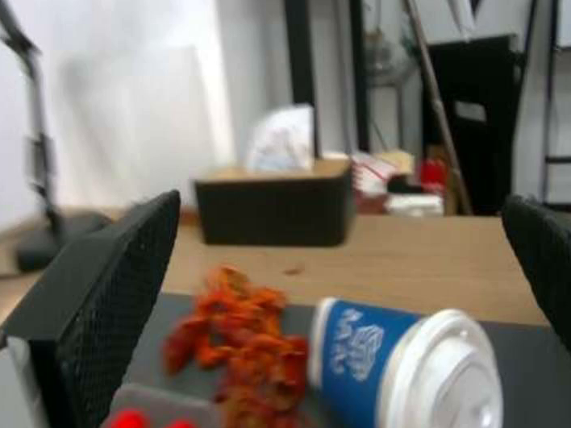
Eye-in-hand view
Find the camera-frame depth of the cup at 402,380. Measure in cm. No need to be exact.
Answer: 22 centimeters
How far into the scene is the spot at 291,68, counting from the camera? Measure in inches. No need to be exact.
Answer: 30 inches
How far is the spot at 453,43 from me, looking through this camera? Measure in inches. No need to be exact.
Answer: 89 inches
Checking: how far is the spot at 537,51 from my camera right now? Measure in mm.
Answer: 2044 millimeters
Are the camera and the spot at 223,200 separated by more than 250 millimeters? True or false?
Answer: True
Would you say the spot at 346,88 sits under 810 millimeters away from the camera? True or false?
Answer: False
